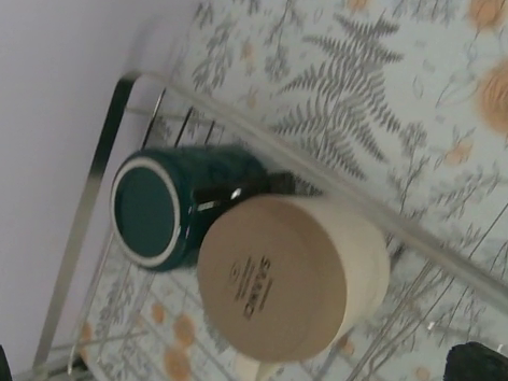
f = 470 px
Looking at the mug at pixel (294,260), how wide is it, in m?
That'd be about 0.110 m.

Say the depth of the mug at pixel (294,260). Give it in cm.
23.5 cm.

